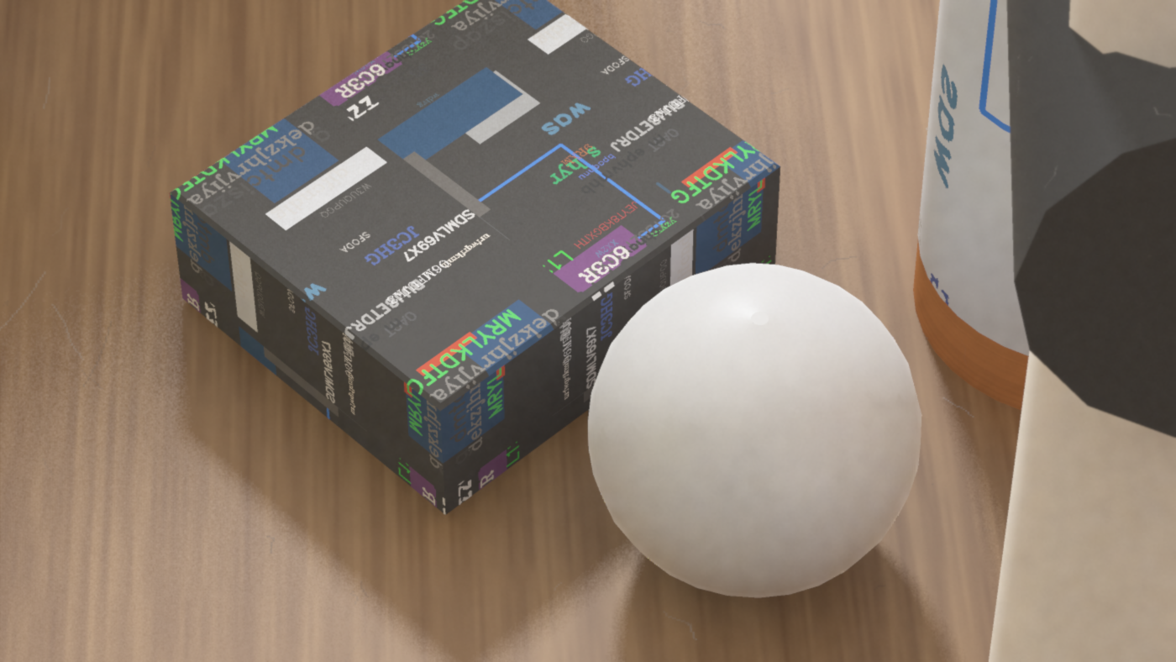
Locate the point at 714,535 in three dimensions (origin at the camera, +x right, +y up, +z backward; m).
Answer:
(0.021, -0.034, -0.604)

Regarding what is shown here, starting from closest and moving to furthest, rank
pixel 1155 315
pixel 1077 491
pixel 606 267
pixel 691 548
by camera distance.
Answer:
pixel 1155 315 → pixel 1077 491 → pixel 691 548 → pixel 606 267

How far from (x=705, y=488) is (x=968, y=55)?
0.285 ft

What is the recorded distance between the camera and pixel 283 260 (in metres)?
0.651

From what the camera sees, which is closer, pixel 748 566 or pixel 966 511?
pixel 748 566

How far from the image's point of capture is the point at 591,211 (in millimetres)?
658

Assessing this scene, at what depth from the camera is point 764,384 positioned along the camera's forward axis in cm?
59.9

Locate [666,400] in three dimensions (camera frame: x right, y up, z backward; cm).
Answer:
(1.3, -1.1, -60.3)

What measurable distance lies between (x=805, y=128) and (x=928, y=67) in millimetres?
30

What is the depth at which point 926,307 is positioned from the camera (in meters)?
0.673

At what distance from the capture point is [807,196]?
702 millimetres

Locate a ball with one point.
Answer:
(754, 430)

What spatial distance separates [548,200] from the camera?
66.0 cm

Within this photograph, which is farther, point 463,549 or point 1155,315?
point 463,549

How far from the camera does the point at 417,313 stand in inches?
25.27

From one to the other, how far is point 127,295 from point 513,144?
7.9 cm

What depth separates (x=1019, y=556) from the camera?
0.493m

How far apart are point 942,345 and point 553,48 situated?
0.091 meters
